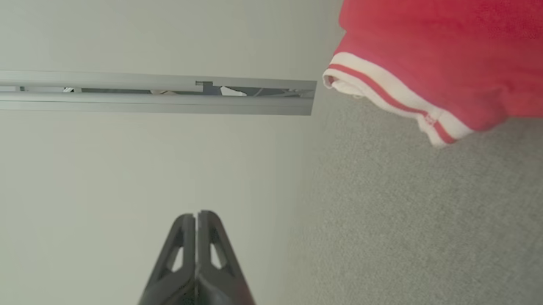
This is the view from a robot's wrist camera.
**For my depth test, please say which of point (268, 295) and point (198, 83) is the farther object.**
point (268, 295)

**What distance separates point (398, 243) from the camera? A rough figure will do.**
251 millimeters

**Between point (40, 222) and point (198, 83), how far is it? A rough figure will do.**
509 millimeters

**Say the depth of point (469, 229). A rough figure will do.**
200 millimeters

